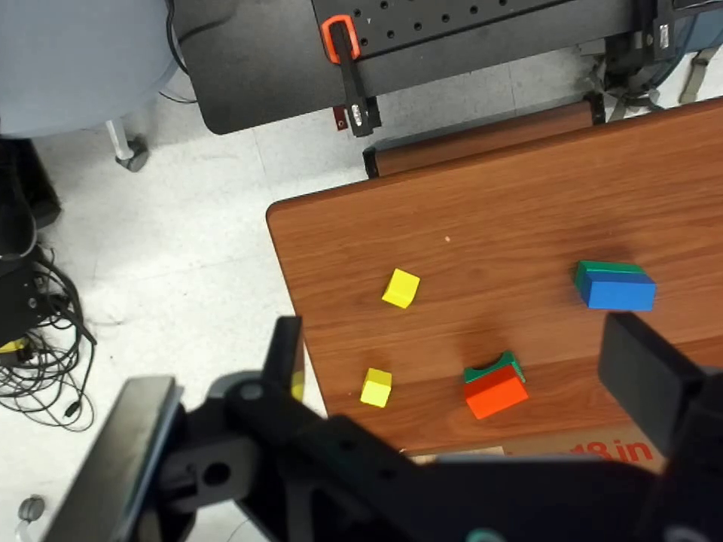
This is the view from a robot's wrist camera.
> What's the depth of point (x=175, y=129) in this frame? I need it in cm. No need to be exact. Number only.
138
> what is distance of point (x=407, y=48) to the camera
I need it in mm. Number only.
534
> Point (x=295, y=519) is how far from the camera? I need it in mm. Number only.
97
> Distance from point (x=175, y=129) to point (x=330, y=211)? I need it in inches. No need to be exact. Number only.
37
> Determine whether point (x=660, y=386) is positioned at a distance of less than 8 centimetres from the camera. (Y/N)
N
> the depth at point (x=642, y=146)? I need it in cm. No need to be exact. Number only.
53
